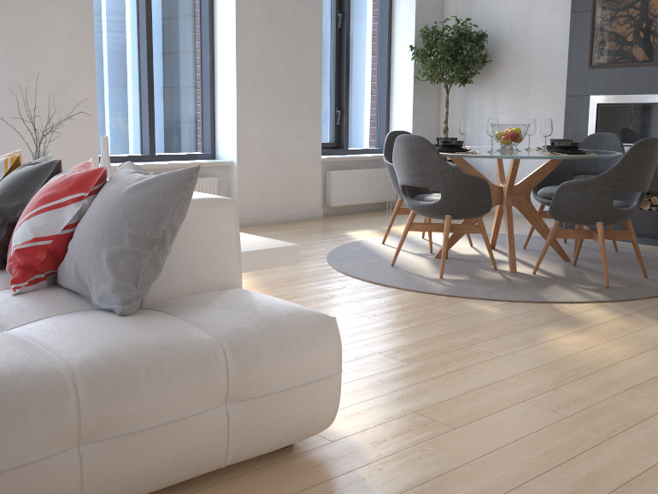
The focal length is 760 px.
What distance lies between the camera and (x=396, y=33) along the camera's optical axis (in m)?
8.22

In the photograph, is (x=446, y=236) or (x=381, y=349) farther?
(x=446, y=236)

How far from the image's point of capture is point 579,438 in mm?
2407

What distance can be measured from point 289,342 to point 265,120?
4.98m

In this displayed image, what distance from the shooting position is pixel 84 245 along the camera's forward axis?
2.26 meters

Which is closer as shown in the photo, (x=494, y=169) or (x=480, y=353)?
(x=480, y=353)

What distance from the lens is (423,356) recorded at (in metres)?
3.21

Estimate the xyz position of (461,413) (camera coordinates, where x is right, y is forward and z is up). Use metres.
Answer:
(0.45, 2.60, -0.57)

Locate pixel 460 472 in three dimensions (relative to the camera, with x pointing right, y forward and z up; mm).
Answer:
(373, 2168, -640)

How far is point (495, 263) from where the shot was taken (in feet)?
16.4

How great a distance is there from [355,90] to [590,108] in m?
2.54

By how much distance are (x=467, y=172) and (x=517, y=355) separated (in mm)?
2273

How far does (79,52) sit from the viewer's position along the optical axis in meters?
5.66

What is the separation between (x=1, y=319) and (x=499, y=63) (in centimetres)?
660

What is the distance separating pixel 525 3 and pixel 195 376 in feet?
21.7

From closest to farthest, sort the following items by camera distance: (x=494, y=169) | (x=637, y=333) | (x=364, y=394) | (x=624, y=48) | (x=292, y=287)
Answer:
(x=364, y=394)
(x=637, y=333)
(x=292, y=287)
(x=624, y=48)
(x=494, y=169)

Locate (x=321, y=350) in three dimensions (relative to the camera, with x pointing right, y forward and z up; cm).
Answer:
(-2, 222, -30)

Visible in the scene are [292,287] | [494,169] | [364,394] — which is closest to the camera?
[364,394]

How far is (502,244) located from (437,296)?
1957 millimetres

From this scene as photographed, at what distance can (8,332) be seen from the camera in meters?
2.06

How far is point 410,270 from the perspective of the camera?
195 inches

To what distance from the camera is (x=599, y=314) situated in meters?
3.93
